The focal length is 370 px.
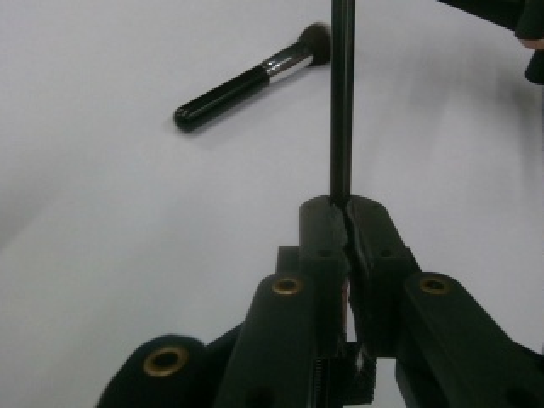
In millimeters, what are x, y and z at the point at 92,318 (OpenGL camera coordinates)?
(-80, -52, -173)

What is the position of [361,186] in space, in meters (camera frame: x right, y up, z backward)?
(0.060, 0.012, -0.242)

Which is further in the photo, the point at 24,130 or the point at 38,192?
the point at 24,130

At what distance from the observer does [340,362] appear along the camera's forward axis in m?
0.088

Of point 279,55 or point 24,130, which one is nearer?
point 24,130

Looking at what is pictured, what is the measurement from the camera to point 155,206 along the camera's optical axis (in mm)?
212

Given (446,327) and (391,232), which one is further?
(391,232)

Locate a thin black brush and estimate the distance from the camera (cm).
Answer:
(340, 102), 9.7 cm

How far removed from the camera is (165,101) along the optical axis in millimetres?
263

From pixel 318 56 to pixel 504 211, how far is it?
0.616ft

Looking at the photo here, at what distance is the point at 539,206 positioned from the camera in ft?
0.838

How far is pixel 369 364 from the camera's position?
0.089 meters

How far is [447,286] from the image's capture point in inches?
2.72

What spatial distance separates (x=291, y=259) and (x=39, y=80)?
0.250 meters

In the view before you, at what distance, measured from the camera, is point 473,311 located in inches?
2.42

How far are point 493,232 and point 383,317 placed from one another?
0.202 m

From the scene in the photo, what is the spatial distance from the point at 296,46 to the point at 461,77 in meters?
0.170

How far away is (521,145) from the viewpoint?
0.294m
